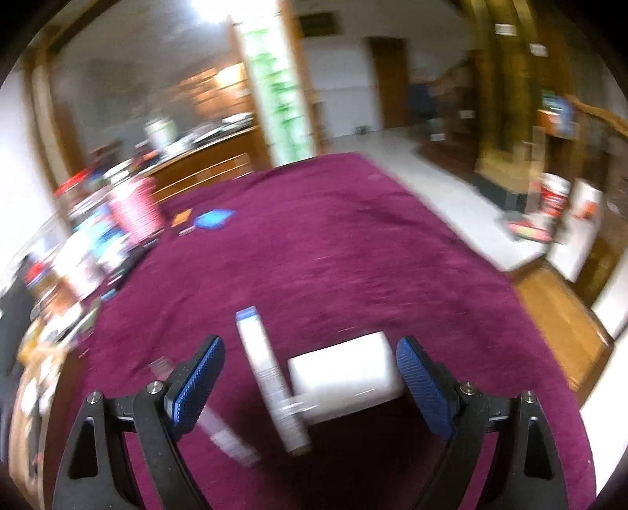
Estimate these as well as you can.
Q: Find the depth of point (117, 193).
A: 37.1 centimetres.
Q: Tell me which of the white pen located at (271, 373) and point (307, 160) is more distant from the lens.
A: Point (307, 160).
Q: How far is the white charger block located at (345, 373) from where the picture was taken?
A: 14.0 centimetres.
